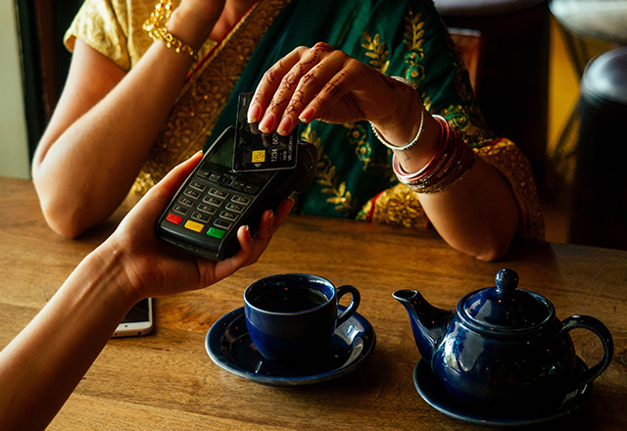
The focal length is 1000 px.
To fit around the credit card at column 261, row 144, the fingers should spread seven centimetres.
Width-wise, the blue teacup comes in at ten centimetres.
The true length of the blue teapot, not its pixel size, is nineteen centimetres.
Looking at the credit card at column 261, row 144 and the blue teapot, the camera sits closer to the blue teapot.
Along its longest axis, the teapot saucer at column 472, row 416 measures fourteen centimetres.
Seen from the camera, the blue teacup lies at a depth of eighty-eight centimetres.
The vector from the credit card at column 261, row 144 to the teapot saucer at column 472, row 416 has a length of thirty-four centimetres.
